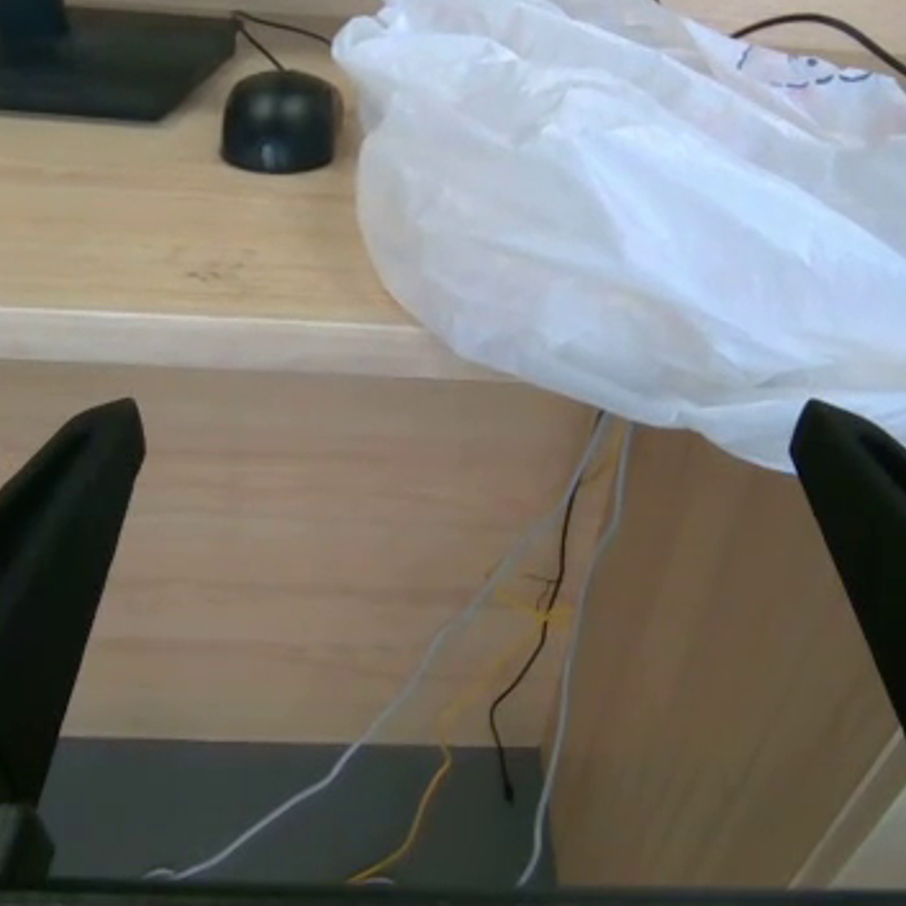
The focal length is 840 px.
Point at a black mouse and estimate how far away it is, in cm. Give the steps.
Position in the image: (286, 109)
Endpoints: (224, 117), (339, 127)
Size in the image = sqrt((339 - 224)**2 + (127 - 117)**2) = 115 px
Real size ~ 5.0 cm
Distance from the camera = focal length * real size / size in the image = 840 * 5.0 / 115 = 36.5 cm
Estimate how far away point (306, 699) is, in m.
1.070
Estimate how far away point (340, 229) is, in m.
0.315
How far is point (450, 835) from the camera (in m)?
1.037
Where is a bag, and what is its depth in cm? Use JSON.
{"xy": [683, 224], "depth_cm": 20.4}
